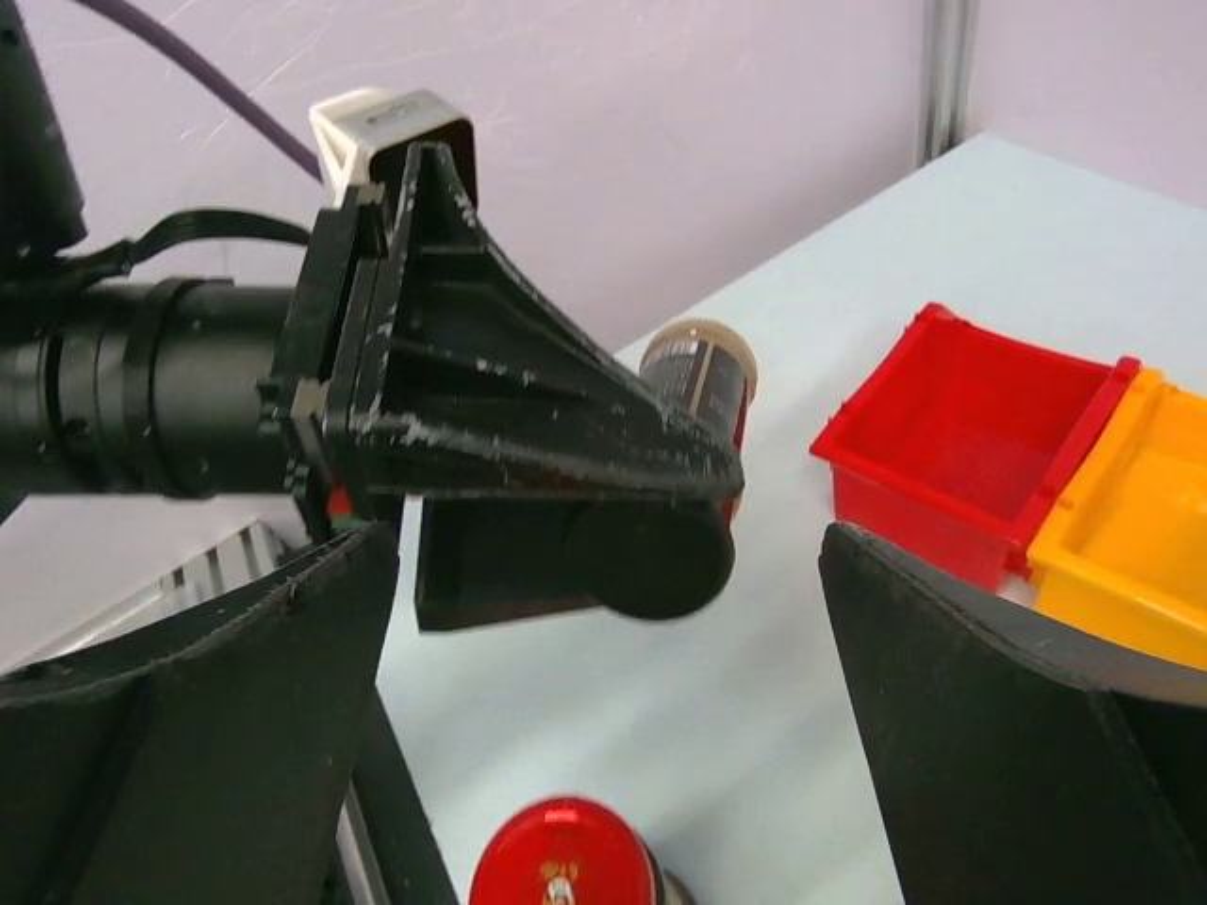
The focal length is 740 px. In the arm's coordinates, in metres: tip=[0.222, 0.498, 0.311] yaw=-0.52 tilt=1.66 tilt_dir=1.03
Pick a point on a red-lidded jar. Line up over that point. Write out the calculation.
Red-lidded jar: pixel (562, 853)
Where the gripper would land: (648, 634)
Error right in the image ≈ -0.057 m
Error up in the image ≈ -0.013 m
Image right, in the arm's axes = (cos(yaw), sin(yaw)) = (cos(-0.52), sin(-0.52)) = (0.868, -0.497)
Image up, in the arm's axes = (-sin(yaw), cos(yaw)) = (0.497, 0.868)
Move = error right × image right + error up × image up = -0.057 × (0.868, -0.497) + (-0.013) × (0.497, 0.868) = (-0.056, 0.017) m
New position = tip + move = (0.222, 0.498) + (-0.056, 0.017) = (0.166, 0.515) m
Length of the move = √((-0.056)² + 0.017²) = 0.059 m
Lined up already (within 0.02 m)? 0.059 ≥ 0.02, so no
